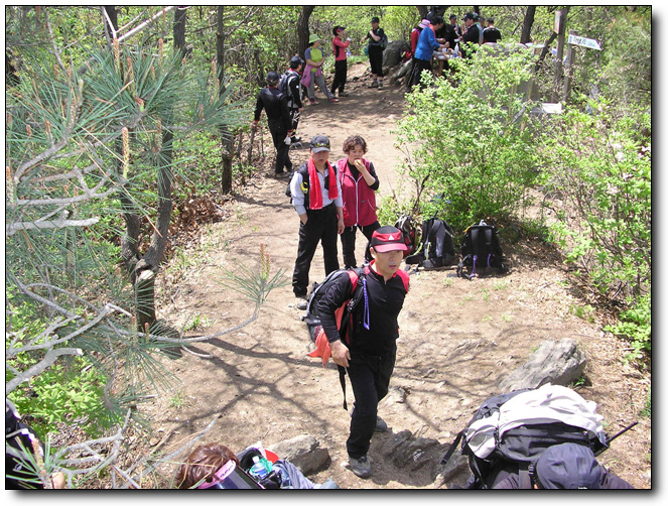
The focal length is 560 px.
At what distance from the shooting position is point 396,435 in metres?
4.29

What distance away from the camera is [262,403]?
4785 millimetres

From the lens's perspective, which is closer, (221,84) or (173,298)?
(221,84)

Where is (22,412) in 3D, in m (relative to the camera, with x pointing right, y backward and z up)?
(-1.87, -3.39, -0.96)

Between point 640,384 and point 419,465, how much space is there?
6.98 ft

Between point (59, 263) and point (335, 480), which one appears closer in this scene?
point (59, 263)

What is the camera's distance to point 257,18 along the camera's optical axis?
1238 cm

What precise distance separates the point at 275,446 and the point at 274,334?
1860mm

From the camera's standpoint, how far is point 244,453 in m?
2.98

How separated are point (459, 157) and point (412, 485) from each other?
404 centimetres

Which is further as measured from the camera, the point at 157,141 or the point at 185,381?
the point at 185,381

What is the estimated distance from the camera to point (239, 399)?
4836 millimetres

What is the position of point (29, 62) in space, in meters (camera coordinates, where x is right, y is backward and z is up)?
(-1.90, -3.53, 1.19)

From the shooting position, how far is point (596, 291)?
5926mm

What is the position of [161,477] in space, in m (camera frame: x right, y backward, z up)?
(-1.17, -3.83, -1.52)

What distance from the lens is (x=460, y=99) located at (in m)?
6.53

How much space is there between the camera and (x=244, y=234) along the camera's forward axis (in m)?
8.15

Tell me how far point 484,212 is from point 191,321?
3.61 meters

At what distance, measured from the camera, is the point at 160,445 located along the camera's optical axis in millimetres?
4379

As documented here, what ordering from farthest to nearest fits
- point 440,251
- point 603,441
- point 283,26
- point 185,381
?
point 283,26, point 440,251, point 185,381, point 603,441

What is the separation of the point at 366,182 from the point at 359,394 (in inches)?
105

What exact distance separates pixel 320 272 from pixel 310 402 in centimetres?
244

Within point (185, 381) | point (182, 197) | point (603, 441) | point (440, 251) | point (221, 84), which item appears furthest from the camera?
point (182, 197)
